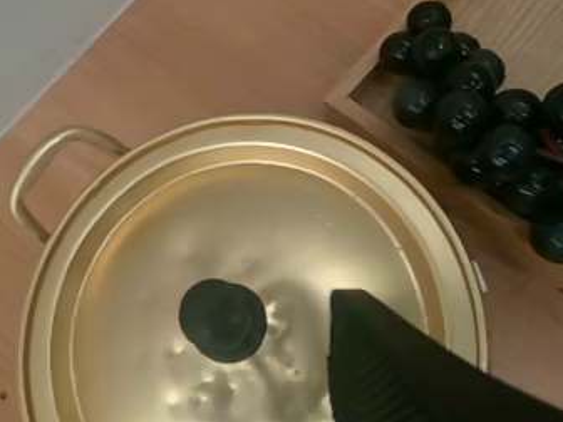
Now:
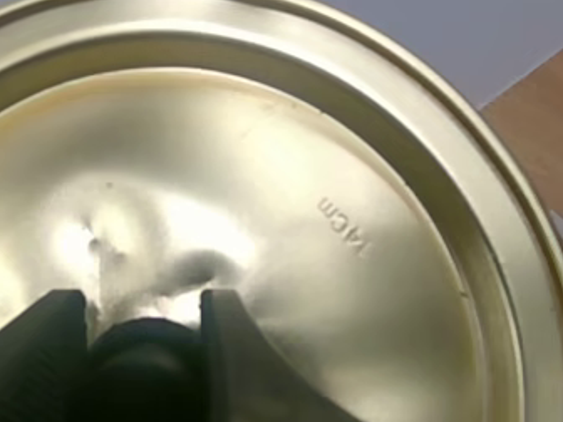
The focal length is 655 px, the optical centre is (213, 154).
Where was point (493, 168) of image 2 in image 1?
moved
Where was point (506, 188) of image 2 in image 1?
moved
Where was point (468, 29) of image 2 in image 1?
out of view
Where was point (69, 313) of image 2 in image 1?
on the gripper
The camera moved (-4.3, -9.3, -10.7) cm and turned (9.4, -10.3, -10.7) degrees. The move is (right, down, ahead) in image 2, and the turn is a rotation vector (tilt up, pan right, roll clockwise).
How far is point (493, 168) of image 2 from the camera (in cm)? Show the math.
Match in image 1: it moved, so can't triangulate
Depth by eye ≈ 13.1 cm
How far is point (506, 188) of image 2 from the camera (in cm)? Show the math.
Match in image 1: it moved, so can't triangulate
Depth by eye ≈ 13.0 cm
